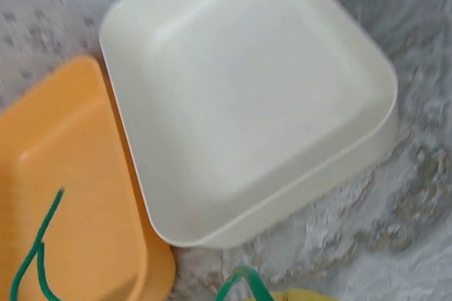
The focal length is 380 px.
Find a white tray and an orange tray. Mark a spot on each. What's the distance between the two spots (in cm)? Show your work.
White tray: at (256, 96), depth ~ 44.7 cm
Orange tray: at (108, 265), depth ~ 44.6 cm
Gap in the image plane ~ 26.4 cm
Depth gap = 44.7 - 44.6 = 0.1 cm
Distance = sqrt(gap in the image plane**2 + depth gap**2) = sqrt(26.4**2 + 0.1**2) = 26.4 cm
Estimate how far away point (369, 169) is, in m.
0.368
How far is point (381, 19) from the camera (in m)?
0.423
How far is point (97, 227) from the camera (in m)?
0.473
